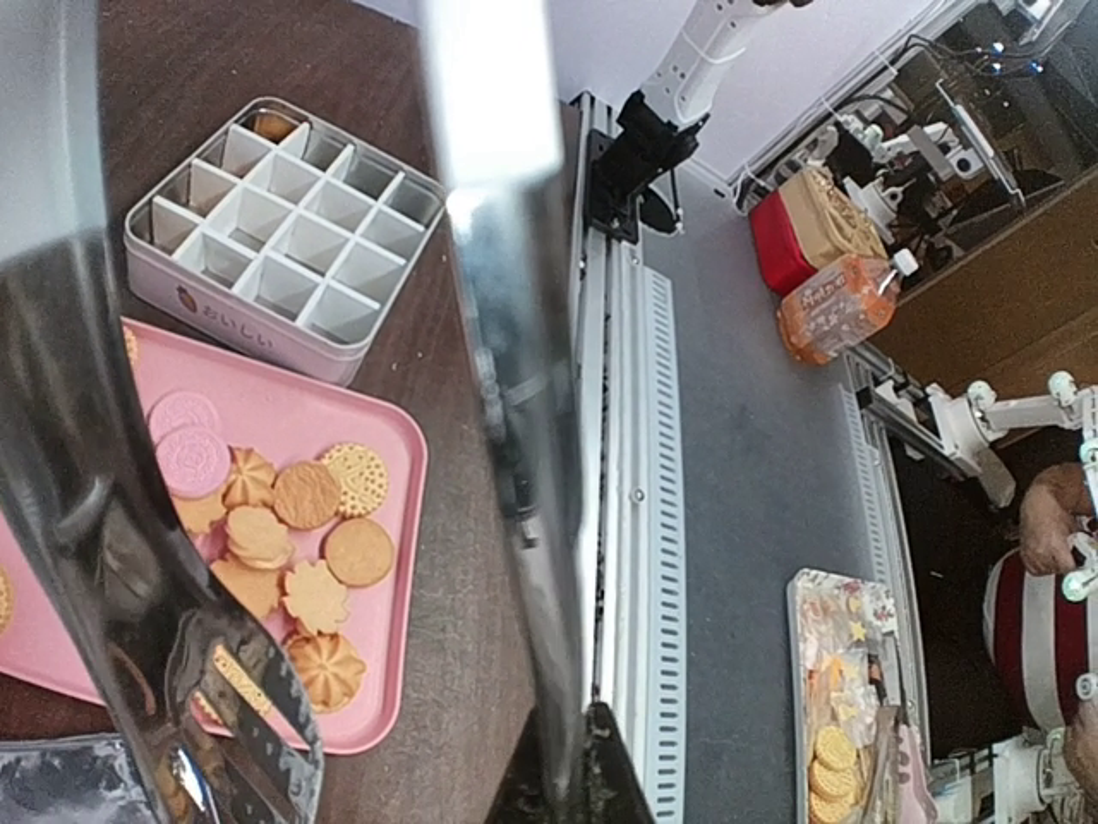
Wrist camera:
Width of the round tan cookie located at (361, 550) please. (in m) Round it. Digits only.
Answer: 0.04
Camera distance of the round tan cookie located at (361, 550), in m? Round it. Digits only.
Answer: 0.32
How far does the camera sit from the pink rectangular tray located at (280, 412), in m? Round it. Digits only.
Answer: 0.33
